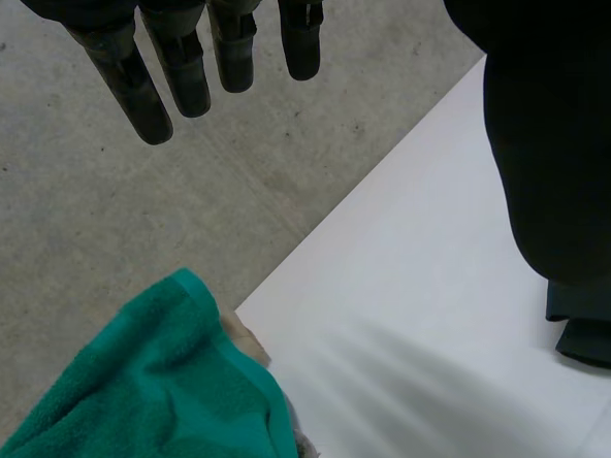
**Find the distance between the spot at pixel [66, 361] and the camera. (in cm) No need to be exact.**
around 59 centimetres

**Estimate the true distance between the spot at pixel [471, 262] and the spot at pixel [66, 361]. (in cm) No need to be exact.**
around 57 centimetres

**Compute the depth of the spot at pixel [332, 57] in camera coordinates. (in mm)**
around 718 millimetres

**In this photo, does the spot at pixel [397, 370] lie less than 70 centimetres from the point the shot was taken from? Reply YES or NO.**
YES

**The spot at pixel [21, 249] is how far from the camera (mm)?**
around 564 millimetres

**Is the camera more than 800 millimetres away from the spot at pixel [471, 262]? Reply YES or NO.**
NO

